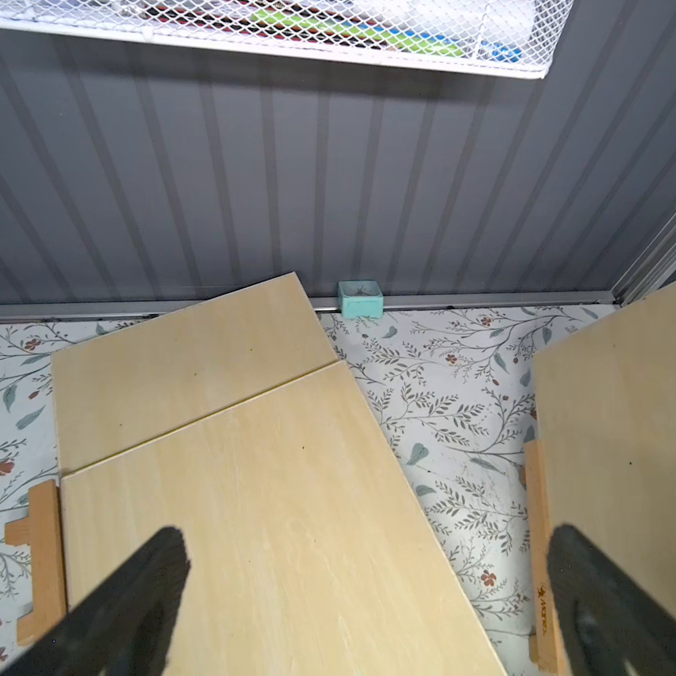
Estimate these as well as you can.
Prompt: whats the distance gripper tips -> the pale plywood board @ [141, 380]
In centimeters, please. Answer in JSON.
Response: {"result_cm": 42.3}

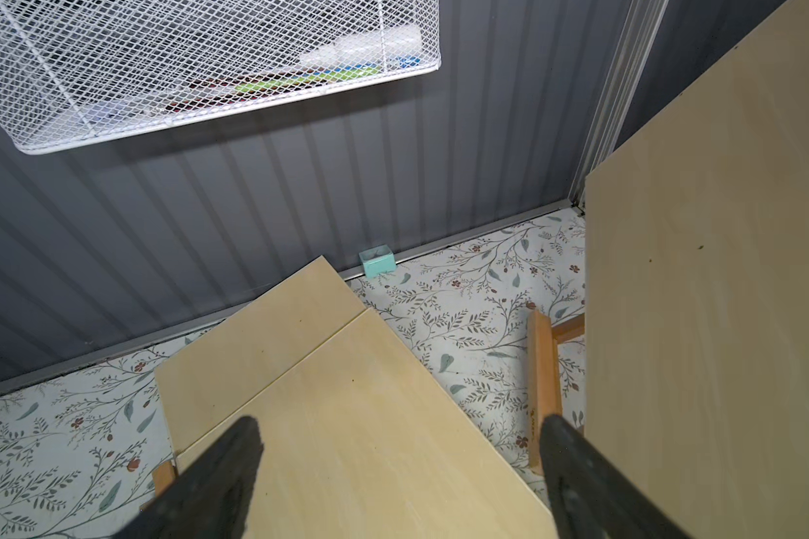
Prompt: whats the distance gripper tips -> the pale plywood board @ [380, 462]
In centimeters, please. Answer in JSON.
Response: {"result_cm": 32.1}

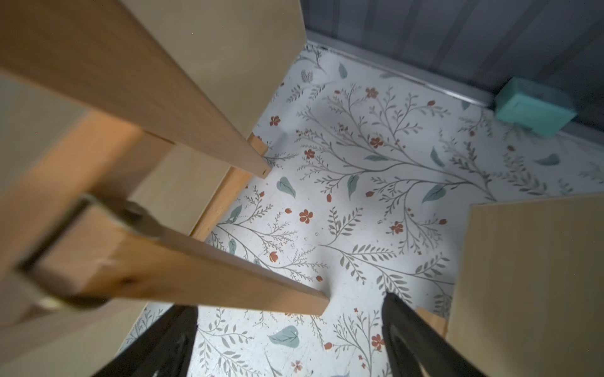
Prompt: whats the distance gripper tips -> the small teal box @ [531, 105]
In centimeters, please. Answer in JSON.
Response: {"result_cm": 33.0}

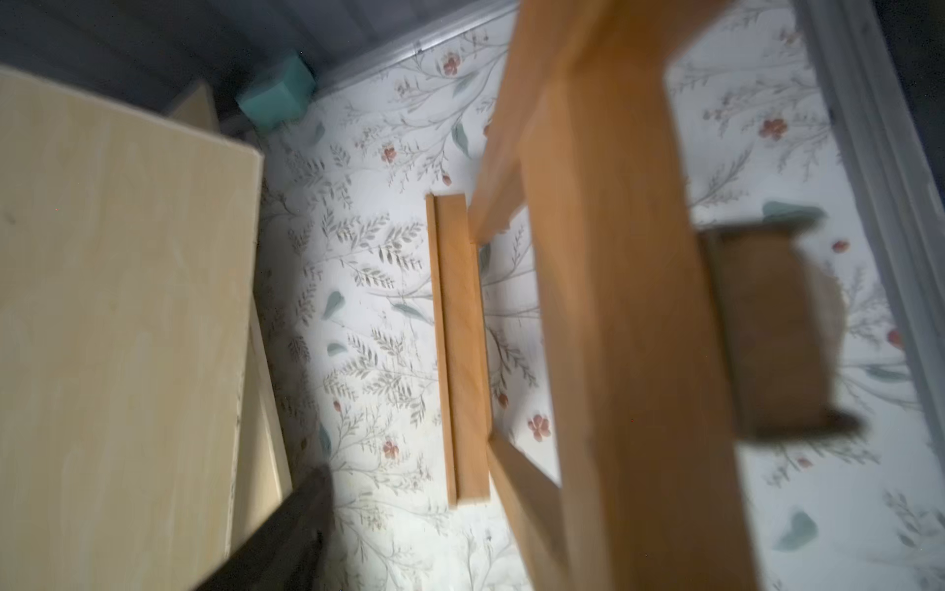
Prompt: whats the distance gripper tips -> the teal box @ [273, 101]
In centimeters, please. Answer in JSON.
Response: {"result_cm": 37.3}

